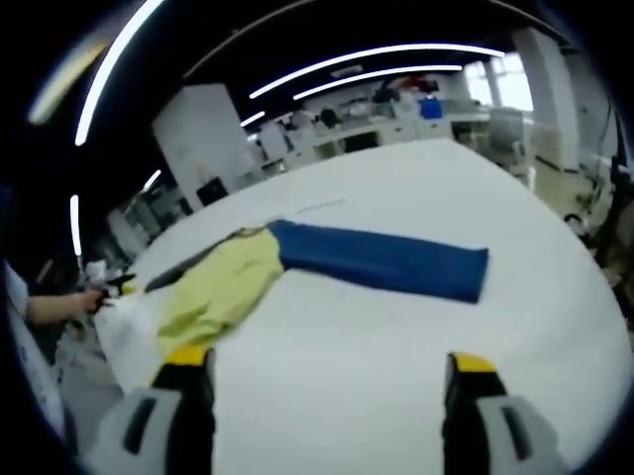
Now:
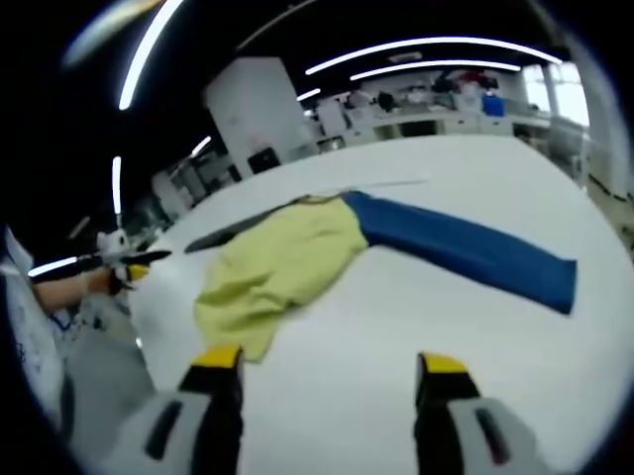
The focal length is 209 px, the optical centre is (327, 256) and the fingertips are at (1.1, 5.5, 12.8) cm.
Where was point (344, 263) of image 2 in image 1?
[264, 288]
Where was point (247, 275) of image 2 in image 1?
[193, 306]
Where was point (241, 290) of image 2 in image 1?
[190, 319]
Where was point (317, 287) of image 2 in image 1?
[242, 311]
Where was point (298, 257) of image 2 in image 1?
[231, 287]
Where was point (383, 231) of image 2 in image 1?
[297, 255]
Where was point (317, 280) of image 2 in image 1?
[241, 306]
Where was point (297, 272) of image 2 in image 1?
[228, 300]
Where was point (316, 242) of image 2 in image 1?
[244, 272]
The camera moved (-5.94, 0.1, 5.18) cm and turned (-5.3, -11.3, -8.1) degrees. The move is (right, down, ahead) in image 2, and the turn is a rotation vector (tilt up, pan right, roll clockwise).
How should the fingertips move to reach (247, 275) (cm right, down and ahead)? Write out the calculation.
In image 1: (193, 306)
Lens distortion: too large to triangulate
Depth ≈ 29.9 cm
Right of the camera ≈ -12.1 cm
Down from the camera ≈ 2.9 cm
Offset = (right, down, depth) - fingertips = (-12.1, 2.9, 29.9) - (1.1, 5.5, 12.8) = (-13.2, -2.6, 17.1) cm
Between the fingers? no
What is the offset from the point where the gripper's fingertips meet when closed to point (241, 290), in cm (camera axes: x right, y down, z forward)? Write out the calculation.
In image 1: (190, 319)
Lens distortion: too large to triangulate
Depth ≈ 29.4 cm
Right of the camera ≈ -13.0 cm
Down from the camera ≈ 5.1 cm
Offset = (right, down, depth) - fingertips = (-13.0, 5.1, 29.4) - (1.1, 5.5, 12.8) = (-14.1, -0.4, 16.6) cm
Between the fingers? no
